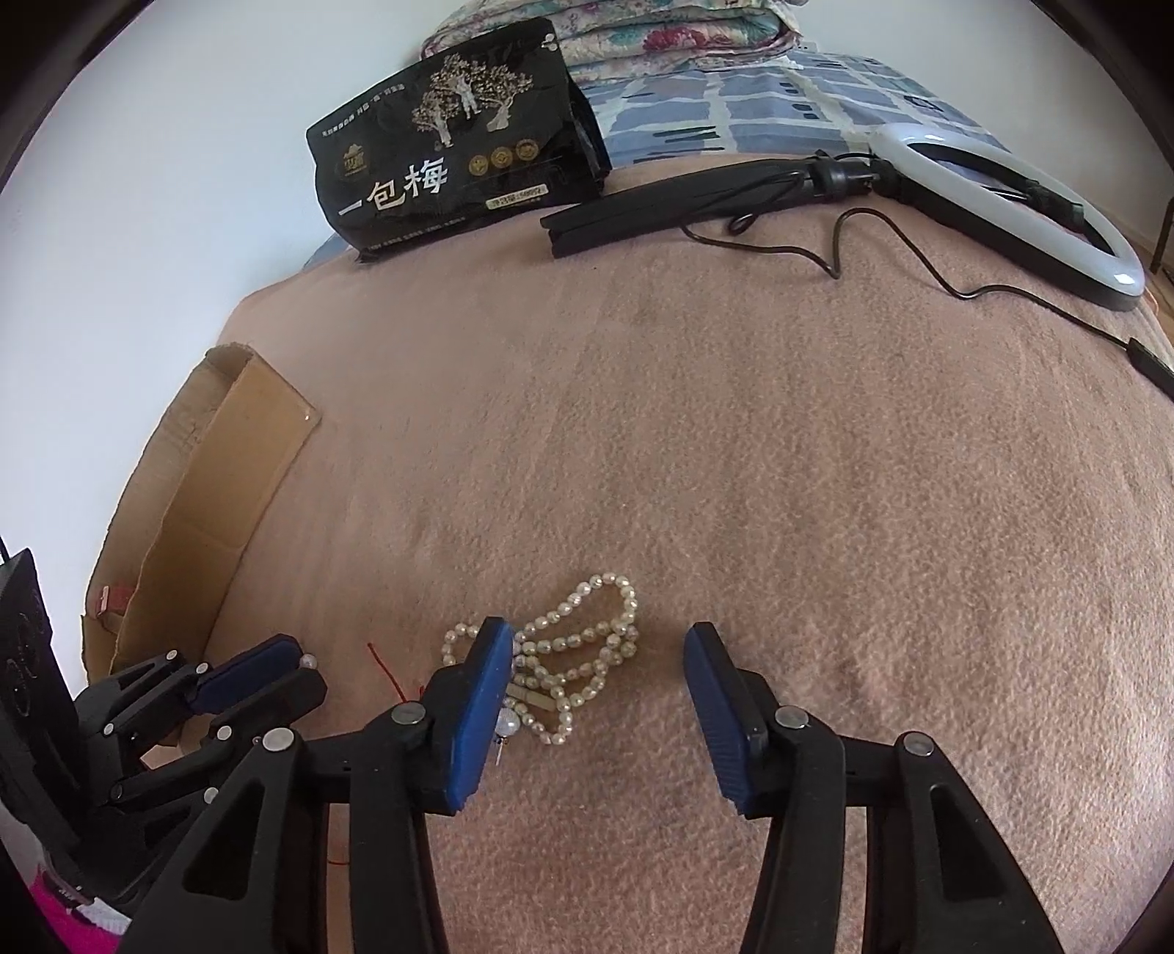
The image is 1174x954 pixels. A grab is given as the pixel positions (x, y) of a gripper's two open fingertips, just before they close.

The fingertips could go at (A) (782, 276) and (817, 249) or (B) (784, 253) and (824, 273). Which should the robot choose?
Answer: A

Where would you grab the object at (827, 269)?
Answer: [[784, 274], [814, 251]]

